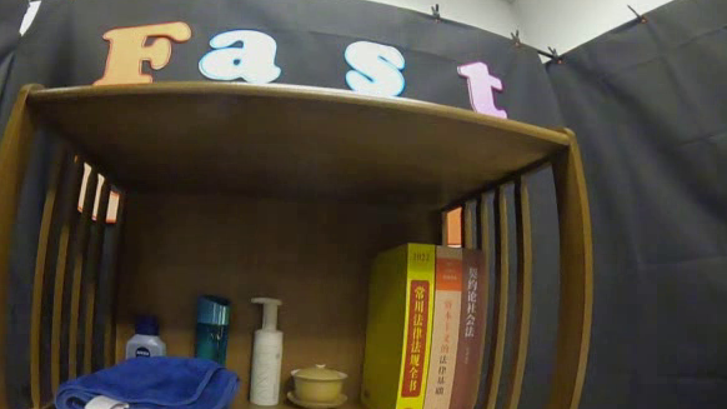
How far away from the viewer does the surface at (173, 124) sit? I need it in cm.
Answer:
I'd say 44 centimetres.
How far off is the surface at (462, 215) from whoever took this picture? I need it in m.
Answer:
Around 0.73 metres.
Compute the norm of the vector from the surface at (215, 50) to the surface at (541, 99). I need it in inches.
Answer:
Roughly 45 inches in a straight line.
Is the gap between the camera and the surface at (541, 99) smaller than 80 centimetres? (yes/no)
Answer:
no
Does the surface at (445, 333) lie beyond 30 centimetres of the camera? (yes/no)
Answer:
yes
